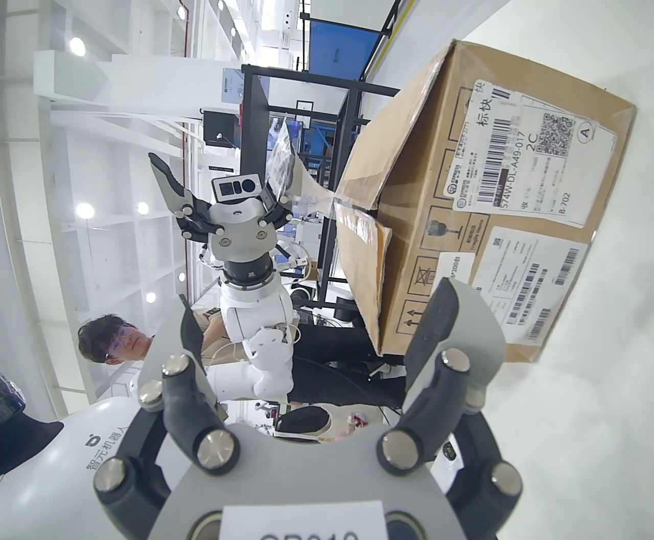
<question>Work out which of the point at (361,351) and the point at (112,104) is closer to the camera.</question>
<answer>point at (361,351)</answer>
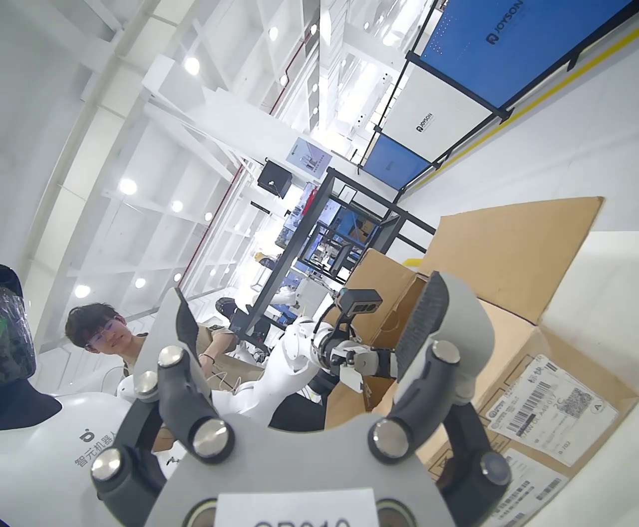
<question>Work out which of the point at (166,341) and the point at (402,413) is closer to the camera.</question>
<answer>point at (402,413)</answer>
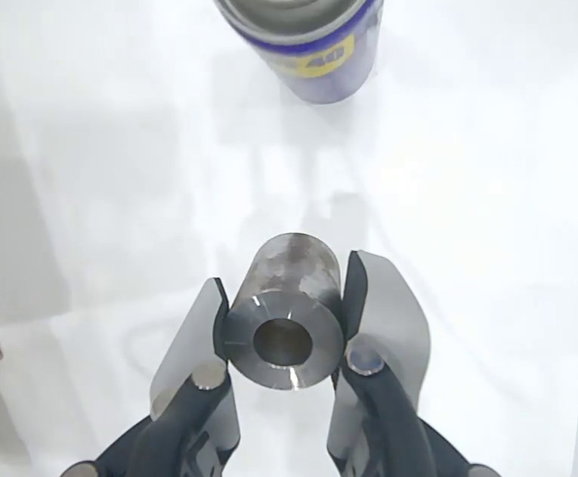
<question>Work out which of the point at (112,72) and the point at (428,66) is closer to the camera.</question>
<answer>point at (428,66)</answer>
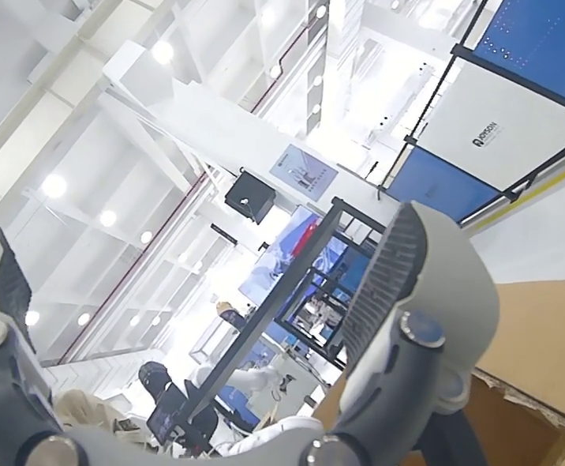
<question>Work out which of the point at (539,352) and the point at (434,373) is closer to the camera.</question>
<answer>point at (434,373)</answer>
